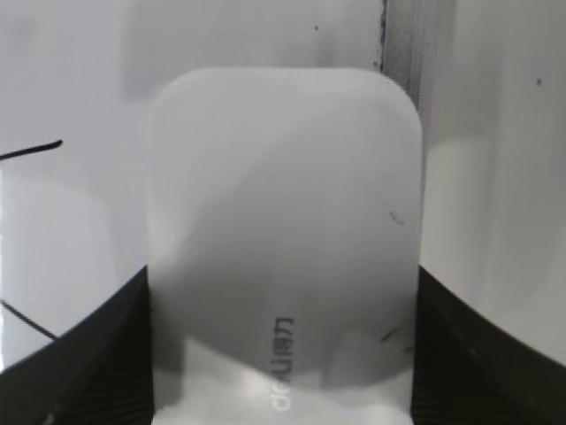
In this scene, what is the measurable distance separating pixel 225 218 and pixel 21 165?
0.106m

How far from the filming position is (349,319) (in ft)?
0.322

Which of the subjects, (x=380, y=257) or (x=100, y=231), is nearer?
(x=380, y=257)

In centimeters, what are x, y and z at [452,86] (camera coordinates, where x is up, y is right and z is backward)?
(4.1, 6.2, -16.3)

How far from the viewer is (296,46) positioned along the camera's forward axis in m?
0.156

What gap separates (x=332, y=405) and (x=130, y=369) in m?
0.045

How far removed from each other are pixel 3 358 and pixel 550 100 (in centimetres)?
23.0

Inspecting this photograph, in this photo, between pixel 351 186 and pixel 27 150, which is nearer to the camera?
pixel 351 186

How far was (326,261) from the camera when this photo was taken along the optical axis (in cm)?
9.7

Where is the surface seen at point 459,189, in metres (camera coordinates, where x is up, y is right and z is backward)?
(0.002, 0.067, -0.167)

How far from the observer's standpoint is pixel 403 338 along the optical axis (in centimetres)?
9.9

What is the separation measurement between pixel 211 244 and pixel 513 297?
13.4 cm

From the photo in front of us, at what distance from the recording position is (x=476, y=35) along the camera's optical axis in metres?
0.161

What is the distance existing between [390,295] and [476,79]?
4.07 inches

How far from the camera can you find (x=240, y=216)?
0.097 metres

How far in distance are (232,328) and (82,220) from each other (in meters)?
0.092

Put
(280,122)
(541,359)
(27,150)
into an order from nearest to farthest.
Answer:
(541,359) → (280,122) → (27,150)

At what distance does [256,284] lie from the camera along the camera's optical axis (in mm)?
98

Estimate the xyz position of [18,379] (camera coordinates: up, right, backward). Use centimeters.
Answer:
(-2.9, -4.2, -6.8)

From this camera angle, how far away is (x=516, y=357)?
0.073m

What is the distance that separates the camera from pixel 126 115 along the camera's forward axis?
159 millimetres

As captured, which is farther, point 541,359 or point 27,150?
point 27,150

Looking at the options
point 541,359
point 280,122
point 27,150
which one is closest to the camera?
point 541,359
